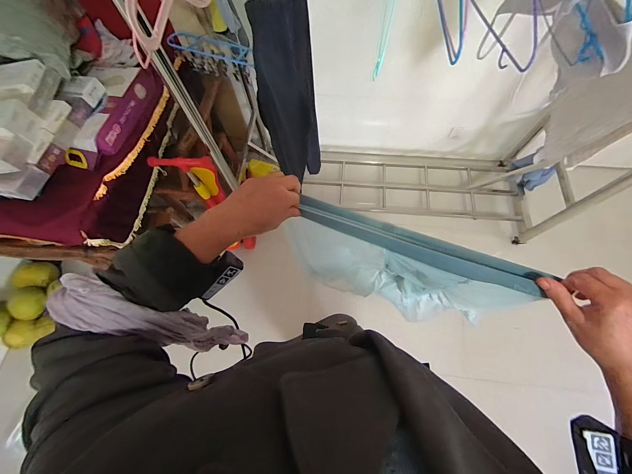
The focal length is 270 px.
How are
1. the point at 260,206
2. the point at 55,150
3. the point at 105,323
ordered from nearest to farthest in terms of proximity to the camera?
the point at 105,323
the point at 260,206
the point at 55,150

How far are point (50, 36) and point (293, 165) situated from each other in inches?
35.76

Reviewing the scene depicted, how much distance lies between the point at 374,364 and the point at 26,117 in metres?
1.09

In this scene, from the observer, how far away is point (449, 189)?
1.61 meters

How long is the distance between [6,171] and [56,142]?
15.0 cm

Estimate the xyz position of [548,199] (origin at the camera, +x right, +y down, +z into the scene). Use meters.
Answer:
(1.248, -0.203, 1.437)

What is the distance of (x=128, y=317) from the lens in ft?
0.91

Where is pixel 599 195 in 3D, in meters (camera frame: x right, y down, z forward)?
(1.137, -0.165, 1.076)

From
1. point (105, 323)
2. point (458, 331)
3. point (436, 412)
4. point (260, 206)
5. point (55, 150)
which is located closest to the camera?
point (436, 412)

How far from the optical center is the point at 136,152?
3.106ft

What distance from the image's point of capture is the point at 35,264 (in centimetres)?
137.5

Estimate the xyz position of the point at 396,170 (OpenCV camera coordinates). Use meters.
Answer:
(0.513, -0.421, 1.705)

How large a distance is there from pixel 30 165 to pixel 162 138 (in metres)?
0.41

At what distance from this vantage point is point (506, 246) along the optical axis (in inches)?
58.54

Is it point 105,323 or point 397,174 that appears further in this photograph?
point 397,174

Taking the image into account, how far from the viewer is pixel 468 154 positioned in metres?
1.62

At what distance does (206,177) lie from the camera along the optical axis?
1.17m

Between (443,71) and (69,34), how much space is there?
1.52 metres

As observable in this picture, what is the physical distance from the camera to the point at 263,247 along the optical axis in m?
1.54

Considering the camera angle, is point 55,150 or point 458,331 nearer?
point 55,150

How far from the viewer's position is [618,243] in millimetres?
1373

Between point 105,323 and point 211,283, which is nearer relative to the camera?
point 105,323

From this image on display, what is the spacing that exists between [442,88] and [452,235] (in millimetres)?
790
